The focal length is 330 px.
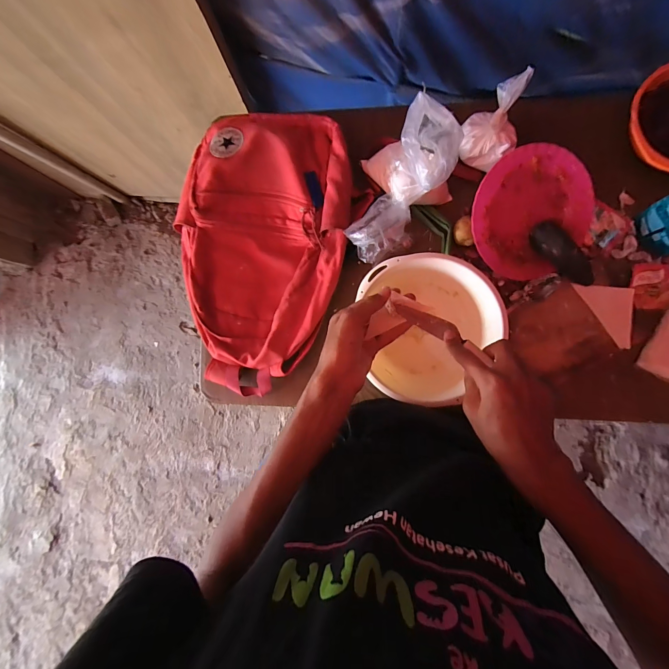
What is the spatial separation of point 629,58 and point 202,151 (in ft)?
3.272

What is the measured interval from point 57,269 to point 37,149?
0.555m

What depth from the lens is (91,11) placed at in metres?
0.688

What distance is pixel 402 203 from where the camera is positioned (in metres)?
0.569

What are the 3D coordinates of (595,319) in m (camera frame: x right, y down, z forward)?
(0.471, -0.027, 0.591)

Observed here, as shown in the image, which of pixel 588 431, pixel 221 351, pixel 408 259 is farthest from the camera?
pixel 588 431

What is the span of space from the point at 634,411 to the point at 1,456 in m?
2.337

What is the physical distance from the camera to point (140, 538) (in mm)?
1503

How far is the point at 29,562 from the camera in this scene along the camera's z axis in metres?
1.495

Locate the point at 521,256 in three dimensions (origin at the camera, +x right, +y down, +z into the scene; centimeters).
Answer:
(34.8, -14.6, 61.2)

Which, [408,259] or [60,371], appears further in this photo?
[60,371]

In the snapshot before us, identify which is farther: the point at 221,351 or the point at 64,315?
the point at 64,315

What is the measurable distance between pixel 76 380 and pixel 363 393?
1559 mm

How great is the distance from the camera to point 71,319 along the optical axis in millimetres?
1552

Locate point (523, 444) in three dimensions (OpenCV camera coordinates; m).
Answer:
(0.178, 0.104, 0.309)

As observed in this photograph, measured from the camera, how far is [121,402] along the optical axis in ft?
4.965

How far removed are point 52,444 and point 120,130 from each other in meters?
1.396

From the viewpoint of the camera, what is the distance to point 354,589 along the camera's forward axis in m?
0.191

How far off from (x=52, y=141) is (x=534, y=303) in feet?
5.303

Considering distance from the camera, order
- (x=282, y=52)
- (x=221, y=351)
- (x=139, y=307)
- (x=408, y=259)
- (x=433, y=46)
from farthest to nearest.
(x=139, y=307), (x=282, y=52), (x=433, y=46), (x=221, y=351), (x=408, y=259)

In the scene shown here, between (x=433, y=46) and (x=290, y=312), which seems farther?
(x=433, y=46)

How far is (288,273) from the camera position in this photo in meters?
0.655

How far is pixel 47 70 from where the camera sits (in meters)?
0.896
